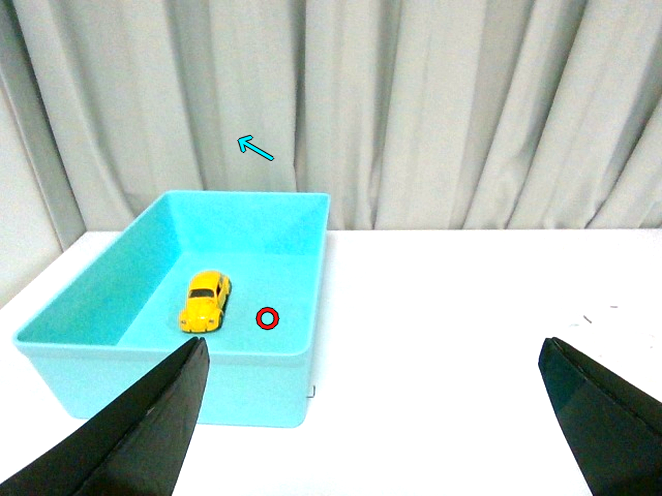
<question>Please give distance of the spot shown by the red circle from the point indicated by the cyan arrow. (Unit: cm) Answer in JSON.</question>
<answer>{"answer_cm": 26.3}</answer>
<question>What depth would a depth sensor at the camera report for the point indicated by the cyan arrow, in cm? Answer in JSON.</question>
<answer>{"answer_cm": 58.6}</answer>
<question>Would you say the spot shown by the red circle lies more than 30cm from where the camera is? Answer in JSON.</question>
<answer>{"answer": true}</answer>
